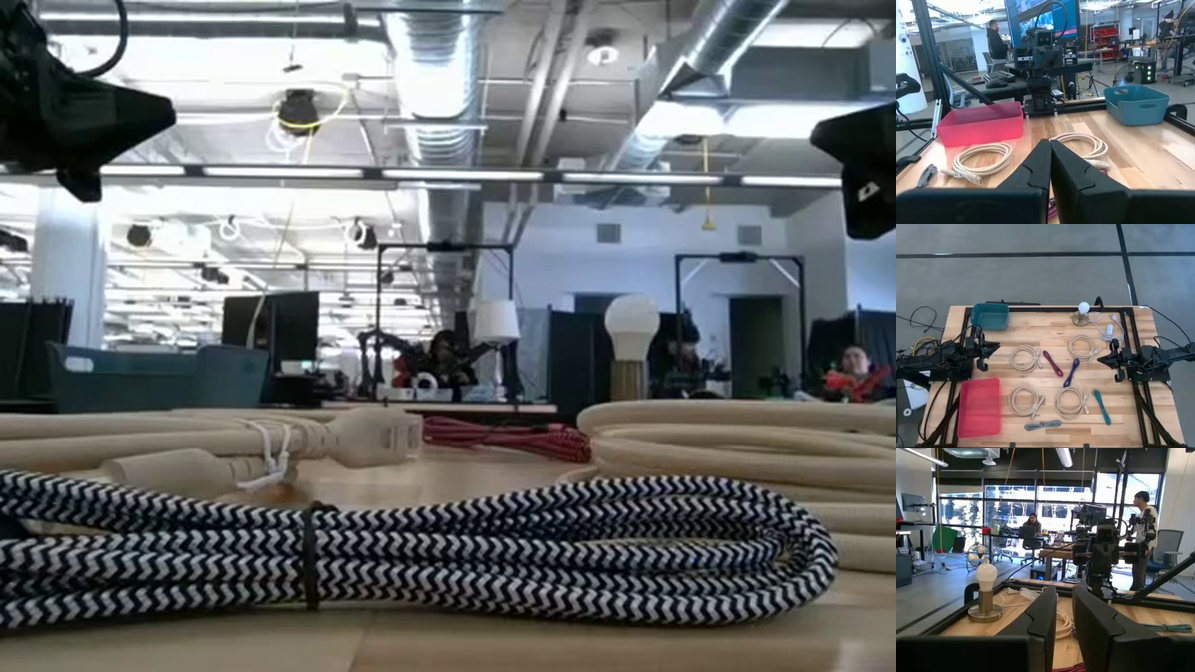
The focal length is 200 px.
### Please give distance of the teal bin at 1136,102 from the spot at 982,170. Answer in cm. Tell me briefly.
The Euclidean distance from the teal bin at 1136,102 to the spot at 982,170 measures 44.2 cm.

### Please give distance of the spot at 1158,169 from the spot at 1145,147. Answer in cm. Tell me briefly.
The Euclidean distance from the spot at 1158,169 to the spot at 1145,147 measures 8.7 cm.

### Please give distance of the spot at 1096,32 from the spot at 1086,125. Answer in cm. Tell me briefly.
The Euclidean distance from the spot at 1096,32 to the spot at 1086,125 measures 482.4 cm.

